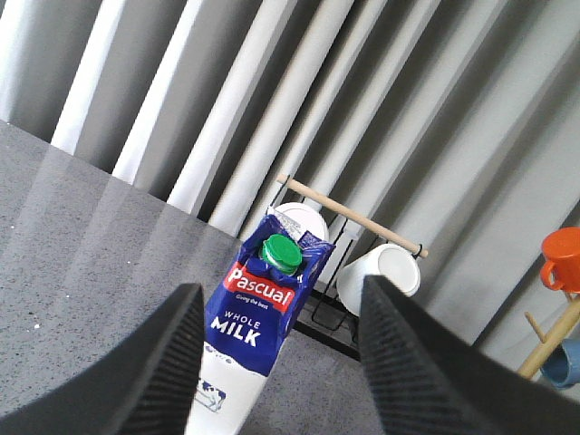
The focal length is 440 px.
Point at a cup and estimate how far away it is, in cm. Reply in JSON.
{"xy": [560, 246], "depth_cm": 64.3}
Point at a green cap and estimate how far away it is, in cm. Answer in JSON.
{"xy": [281, 251], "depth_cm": 32.7}
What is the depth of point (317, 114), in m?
0.753
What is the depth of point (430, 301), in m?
0.871
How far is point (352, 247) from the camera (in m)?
0.838
